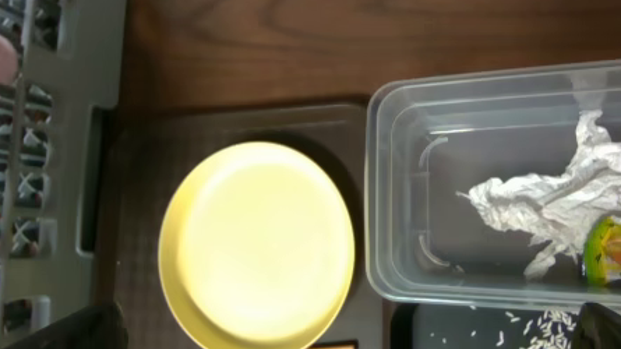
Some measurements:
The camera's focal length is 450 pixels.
1. Check whether the distance from the camera to point (306, 330) exceeds 560 millimetres.
[A] Yes [B] No
[B] No
2. Check whether the distance from the camera to point (214, 197) exceeds 200 millimetres.
[A] No [B] Yes
[B] Yes
3. Check whether the distance from the camera to point (300, 182) exceeds 900 millimetres.
[A] Yes [B] No
[B] No
4. Check whether the distance from the camera to point (620, 154) exceeds 700 millimetres.
[A] Yes [B] No
[B] No
5. Check whether the distance from the camera to point (258, 108) exceeds 800 millimetres.
[A] No [B] Yes
[A] No
6. Check whether the distance from the camera to point (113, 150) exceeds 1000 millimetres.
[A] Yes [B] No
[B] No
7. Need depth of point (468, 4) from the camera.
[A] 369 millimetres [B] 749 millimetres
[A] 369 millimetres
